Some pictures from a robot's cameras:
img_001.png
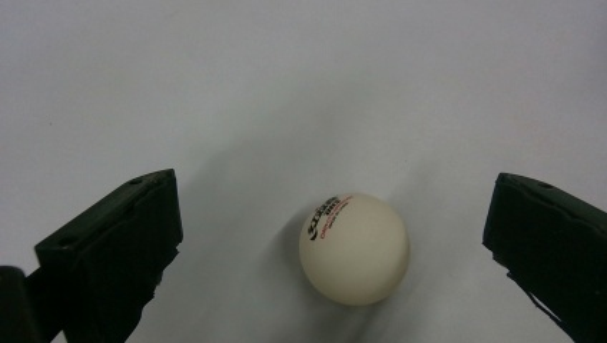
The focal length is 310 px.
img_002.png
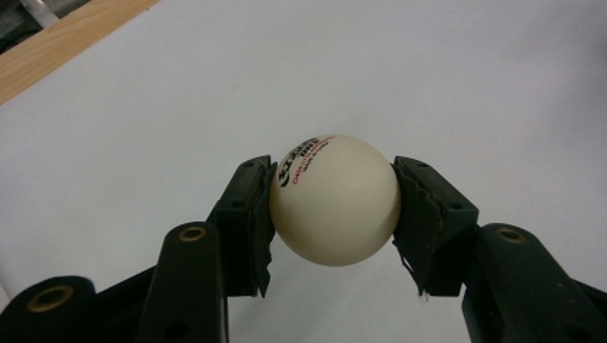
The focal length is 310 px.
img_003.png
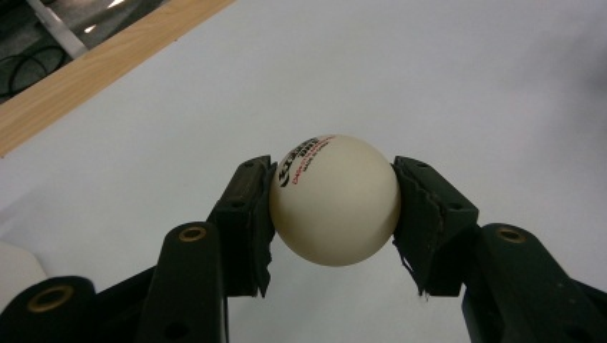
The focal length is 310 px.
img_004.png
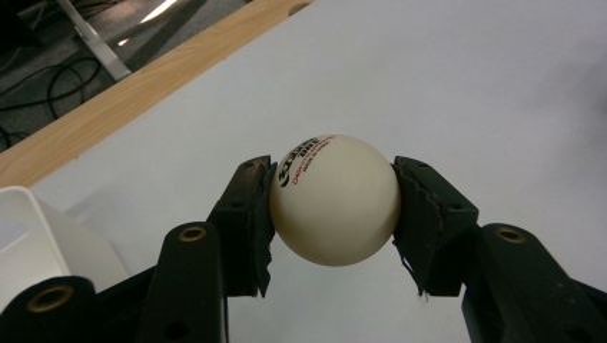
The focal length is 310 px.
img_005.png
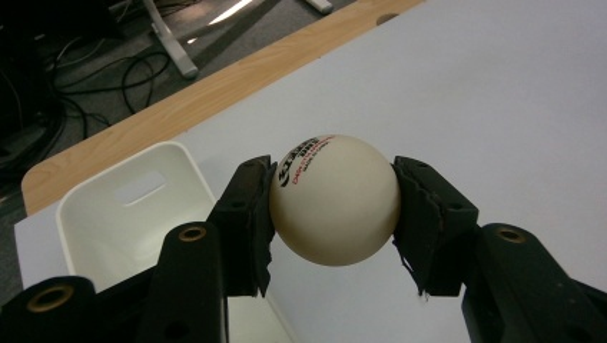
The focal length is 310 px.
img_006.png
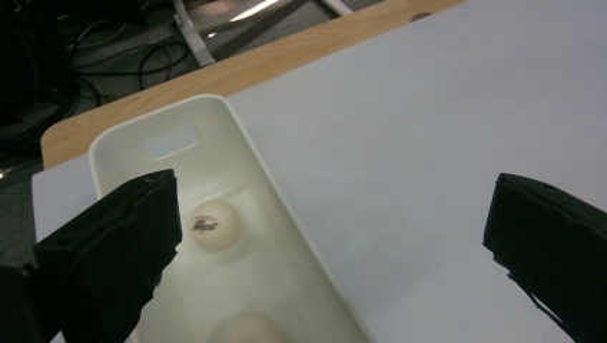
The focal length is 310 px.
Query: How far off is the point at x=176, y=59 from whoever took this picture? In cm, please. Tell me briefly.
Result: 146.6 cm from the camera.
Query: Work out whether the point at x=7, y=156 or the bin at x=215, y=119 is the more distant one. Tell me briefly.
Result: The point at x=7, y=156 is deeper.
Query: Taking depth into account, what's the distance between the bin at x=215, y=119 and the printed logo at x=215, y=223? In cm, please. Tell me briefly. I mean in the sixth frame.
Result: Close to 8.2 cm.
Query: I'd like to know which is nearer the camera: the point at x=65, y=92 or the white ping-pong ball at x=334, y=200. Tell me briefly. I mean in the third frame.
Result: The white ping-pong ball at x=334, y=200 is nearer.
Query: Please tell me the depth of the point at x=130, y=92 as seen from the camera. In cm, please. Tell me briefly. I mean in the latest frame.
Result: Close to 135.6 cm.
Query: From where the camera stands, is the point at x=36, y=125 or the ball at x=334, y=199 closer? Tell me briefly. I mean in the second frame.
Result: Going with the ball at x=334, y=199.
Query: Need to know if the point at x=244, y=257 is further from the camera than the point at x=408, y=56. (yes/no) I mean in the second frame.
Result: no
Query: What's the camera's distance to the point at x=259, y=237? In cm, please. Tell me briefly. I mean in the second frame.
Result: Its depth is about 7.1 cm.
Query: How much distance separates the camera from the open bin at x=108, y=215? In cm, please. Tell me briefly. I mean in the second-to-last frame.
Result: Looks like 25.0 cm.
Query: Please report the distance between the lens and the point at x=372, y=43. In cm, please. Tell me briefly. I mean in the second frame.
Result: Around 27.4 cm.
